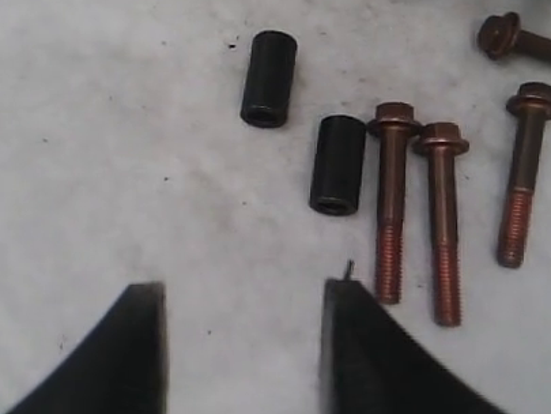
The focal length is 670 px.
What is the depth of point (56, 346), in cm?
21.1
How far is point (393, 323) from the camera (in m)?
0.099
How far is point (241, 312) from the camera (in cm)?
22.4
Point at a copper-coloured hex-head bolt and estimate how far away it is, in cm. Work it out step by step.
Position in the image: (441, 142)
Endpoints: (442, 123), (442, 324)
Apparent size = 324 - 123 = 201 px
True size ≈ 7.2 cm
Depth = focal length · true size / apparent size = 670 · 7.2 / 201 = 24.0 cm
